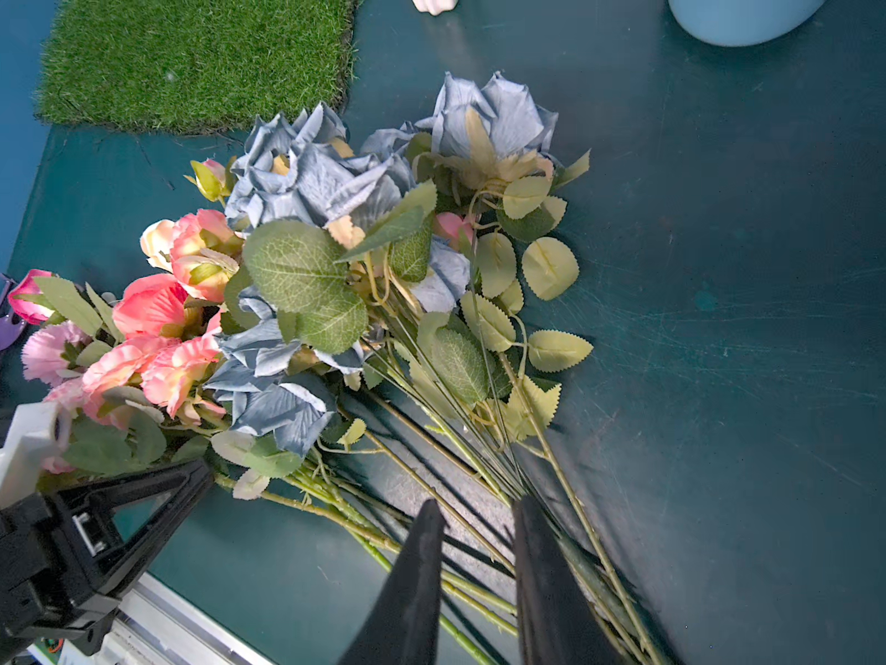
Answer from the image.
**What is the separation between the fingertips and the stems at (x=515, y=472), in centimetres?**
16.4 cm from the fingertips.

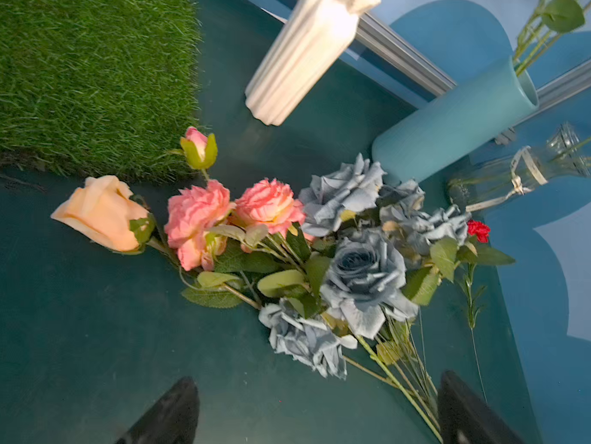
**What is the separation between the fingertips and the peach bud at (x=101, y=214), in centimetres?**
18.7 cm from the fingertips.

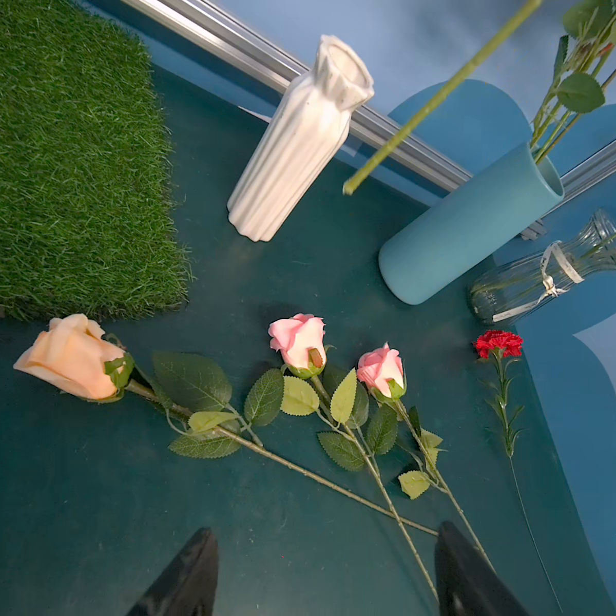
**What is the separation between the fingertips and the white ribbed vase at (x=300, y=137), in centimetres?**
26.0 cm from the fingertips.

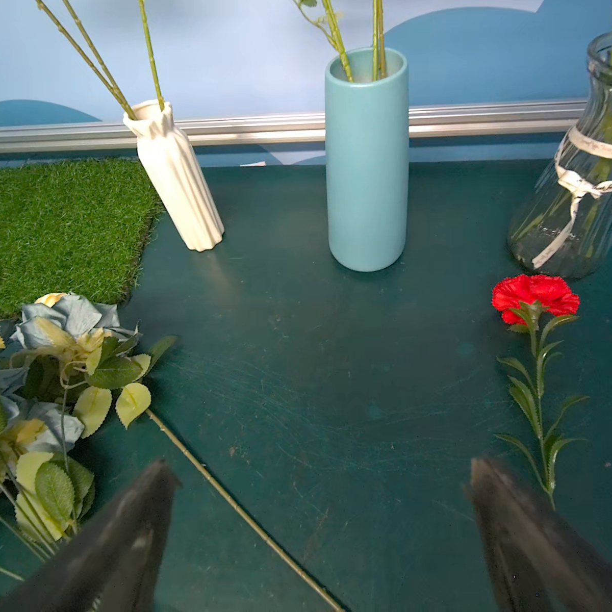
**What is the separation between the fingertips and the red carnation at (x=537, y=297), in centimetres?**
33.7 cm from the fingertips.

